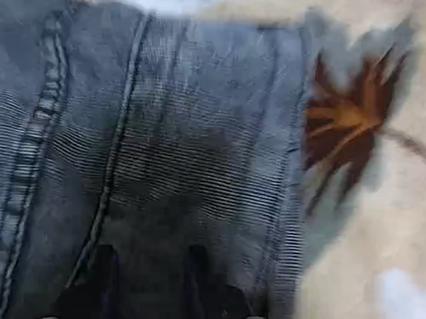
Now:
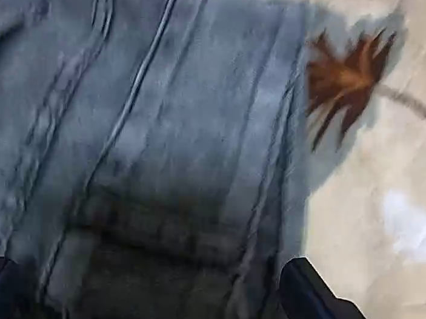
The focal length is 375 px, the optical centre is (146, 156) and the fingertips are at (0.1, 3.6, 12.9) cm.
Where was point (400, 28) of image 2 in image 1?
[411, 46]
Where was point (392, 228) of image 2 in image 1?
[390, 312]
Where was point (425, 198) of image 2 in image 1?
out of view
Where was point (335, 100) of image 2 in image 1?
[335, 152]
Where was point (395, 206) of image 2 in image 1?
[397, 287]
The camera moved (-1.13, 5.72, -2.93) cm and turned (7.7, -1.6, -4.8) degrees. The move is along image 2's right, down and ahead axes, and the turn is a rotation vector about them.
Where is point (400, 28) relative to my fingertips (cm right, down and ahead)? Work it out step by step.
Match in image 1: (411, 46)
Lens distortion: too large to triangulate
Depth ≈ 19.3 cm
Right of the camera ≈ 16.6 cm
Down from the camera ≈ -8.4 cm
Offset = (right, down, depth) − fingertips = (16.6, -8.4, 19.3) − (0.1, 3.6, 12.9) = (16.5, -12.0, 6.4) cm
Between the fingers? no
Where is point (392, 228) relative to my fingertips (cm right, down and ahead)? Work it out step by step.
Match in image 1: (390, 312)
Lens distortion: too large to triangulate
Depth ≈ 14.2 cm
Right of the camera ≈ 11.2 cm
Down from the camera ≈ 3.3 cm
Offset = (right, down, depth) − fingertips = (11.2, 3.3, 14.2) − (0.1, 3.6, 12.9) = (11.1, -0.3, 1.3) cm
Between the fingers? no
